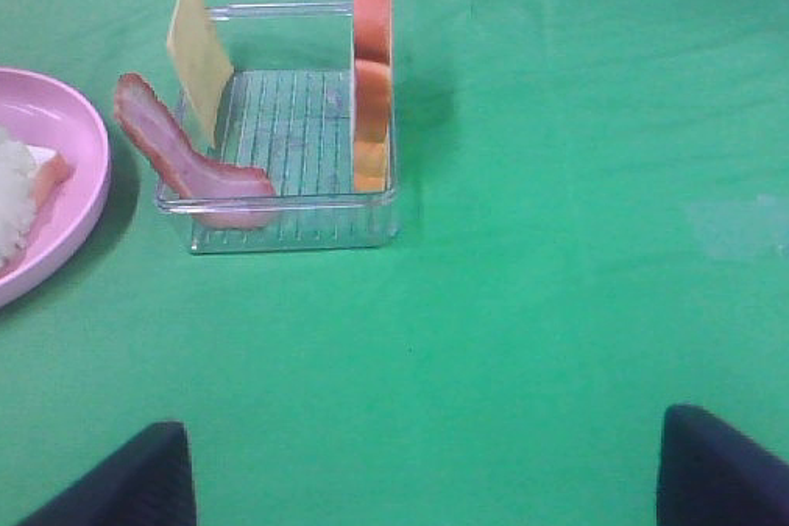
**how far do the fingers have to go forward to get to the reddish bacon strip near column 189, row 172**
Estimated 0.335 m.

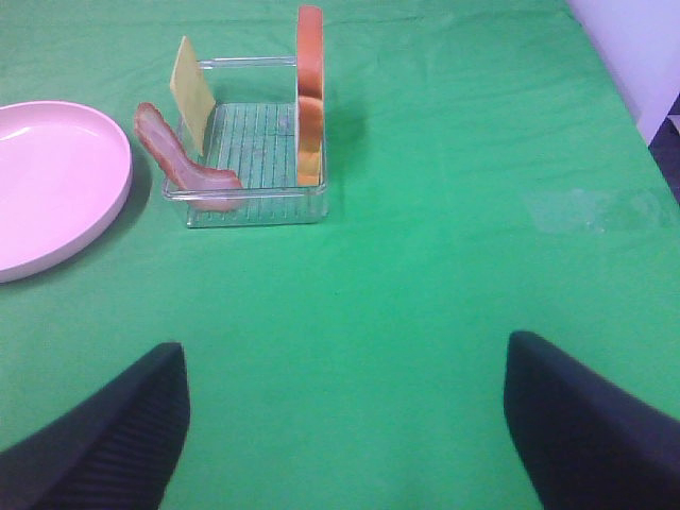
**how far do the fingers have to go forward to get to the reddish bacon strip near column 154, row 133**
Estimated 0.320 m.

